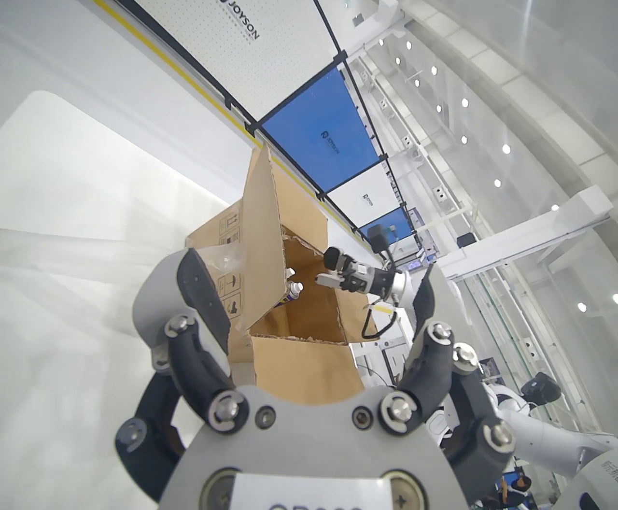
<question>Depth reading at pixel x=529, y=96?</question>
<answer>432.1 centimeters</answer>
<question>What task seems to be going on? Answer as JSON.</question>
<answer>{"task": "robot arms picking or placing items in a container"}</answer>
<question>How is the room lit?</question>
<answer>The room is brightly lit, with small round lights visible overhead.</answer>
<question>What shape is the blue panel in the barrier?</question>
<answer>The blue panel is roughly rectangular.</answer>
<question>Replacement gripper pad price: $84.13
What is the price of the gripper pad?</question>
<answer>The replacement gripper pad costs $84.13.</answer>
